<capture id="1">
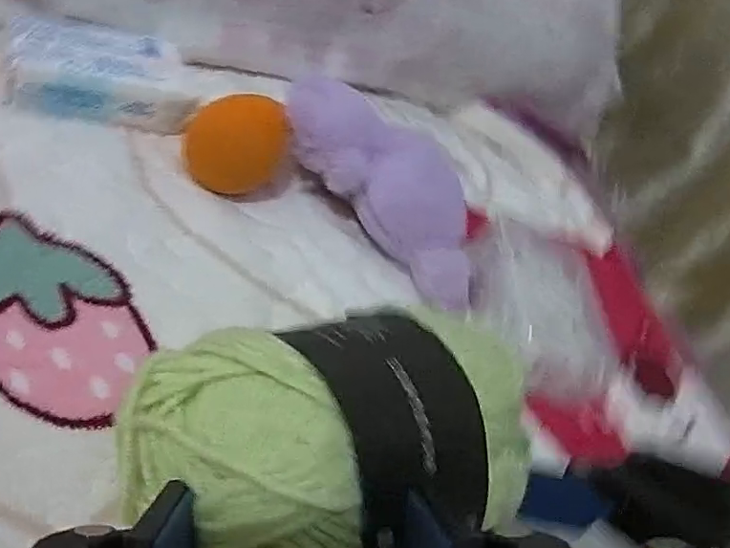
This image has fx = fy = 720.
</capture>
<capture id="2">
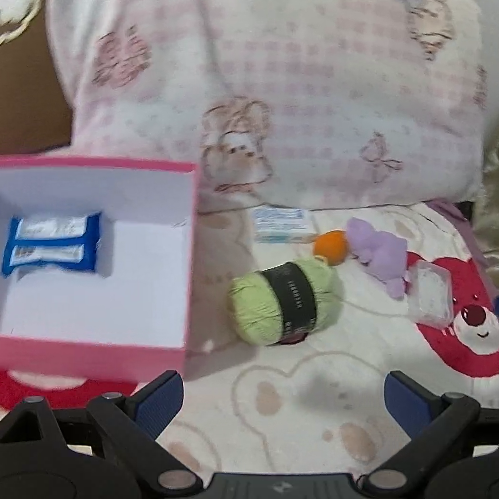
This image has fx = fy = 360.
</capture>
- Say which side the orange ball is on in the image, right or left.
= right
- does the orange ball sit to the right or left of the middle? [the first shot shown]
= left
